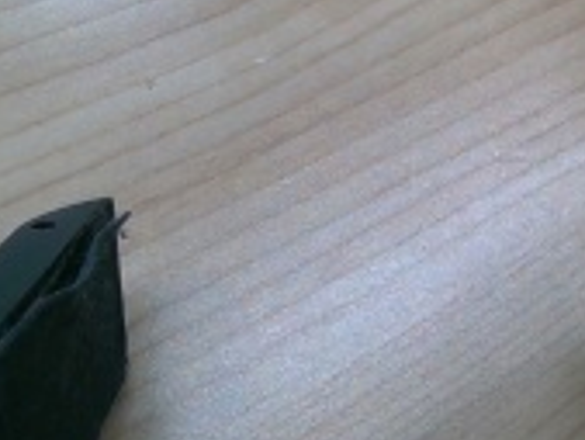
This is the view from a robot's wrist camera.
the point at 576,206 z distance from camera (m): 0.121
the point at 5,320 distance from lens (m): 0.066
the point at 382,410 or the point at 15,5 farther away: point at 15,5
distance from camera to the point at 157,285 (m): 0.112
depth of the point at 188,251 (m): 0.115
